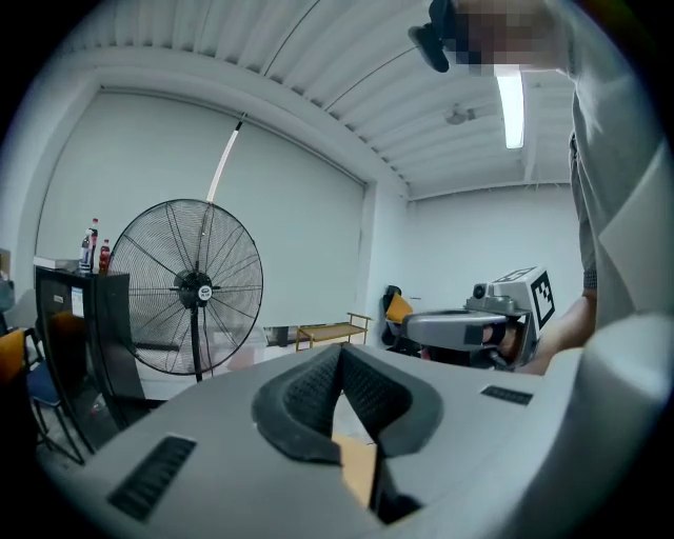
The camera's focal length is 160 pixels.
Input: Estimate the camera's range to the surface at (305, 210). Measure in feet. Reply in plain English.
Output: The camera is 4.8 feet from the surface at (305, 210).
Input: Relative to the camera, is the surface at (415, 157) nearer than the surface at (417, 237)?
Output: yes
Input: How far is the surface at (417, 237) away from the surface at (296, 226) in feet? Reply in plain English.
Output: Approximately 6.0 feet.
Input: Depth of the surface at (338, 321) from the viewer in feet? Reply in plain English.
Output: Estimated at 6.0 feet.
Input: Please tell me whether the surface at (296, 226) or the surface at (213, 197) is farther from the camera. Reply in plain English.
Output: My answer is the surface at (296, 226).
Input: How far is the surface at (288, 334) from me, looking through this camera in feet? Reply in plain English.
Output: Roughly 4.8 feet from the viewpoint.
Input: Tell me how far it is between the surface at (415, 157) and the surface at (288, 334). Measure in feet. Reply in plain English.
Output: I get 8.3 feet.
